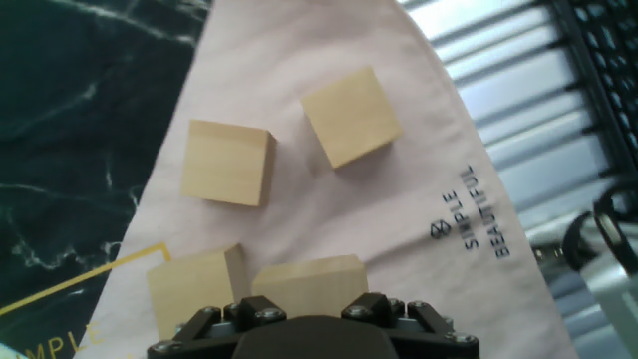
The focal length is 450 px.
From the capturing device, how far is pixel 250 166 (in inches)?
13.36

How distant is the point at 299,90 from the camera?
398 millimetres

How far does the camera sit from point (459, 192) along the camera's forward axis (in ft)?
1.273

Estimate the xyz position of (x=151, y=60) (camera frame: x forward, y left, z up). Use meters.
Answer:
(0.402, 0.152, 0.102)

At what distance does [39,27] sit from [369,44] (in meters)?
0.295

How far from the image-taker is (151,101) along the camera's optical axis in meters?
0.401

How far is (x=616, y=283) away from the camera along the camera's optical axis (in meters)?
0.207

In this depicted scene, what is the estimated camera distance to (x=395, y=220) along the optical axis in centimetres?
39.0

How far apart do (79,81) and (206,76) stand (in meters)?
0.114

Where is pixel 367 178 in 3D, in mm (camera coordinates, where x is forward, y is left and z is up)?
(394, -40, -2)

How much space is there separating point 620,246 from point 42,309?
0.434 meters

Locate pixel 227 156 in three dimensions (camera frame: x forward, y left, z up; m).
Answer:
(0.340, 0.071, 0.015)

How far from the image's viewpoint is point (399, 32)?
39.0 centimetres

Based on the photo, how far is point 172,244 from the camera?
0.396 m

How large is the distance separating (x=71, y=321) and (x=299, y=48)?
312 mm

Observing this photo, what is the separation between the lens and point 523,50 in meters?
0.399

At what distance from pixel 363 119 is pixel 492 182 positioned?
5.24 inches

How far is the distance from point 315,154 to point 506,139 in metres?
0.168

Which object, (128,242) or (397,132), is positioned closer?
(397,132)

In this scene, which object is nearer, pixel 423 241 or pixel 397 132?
pixel 397 132

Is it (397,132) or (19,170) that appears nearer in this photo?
(397,132)
